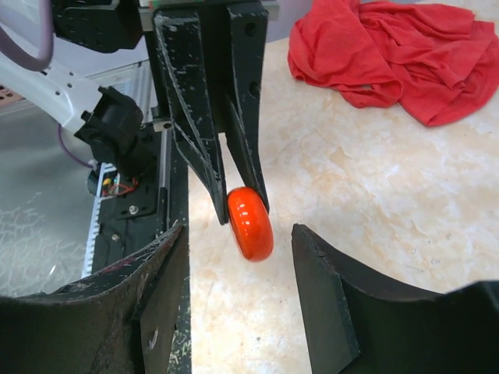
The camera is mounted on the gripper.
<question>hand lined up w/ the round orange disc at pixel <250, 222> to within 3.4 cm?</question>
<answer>Yes</answer>
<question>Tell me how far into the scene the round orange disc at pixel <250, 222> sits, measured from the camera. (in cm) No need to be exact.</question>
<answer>18 cm</answer>
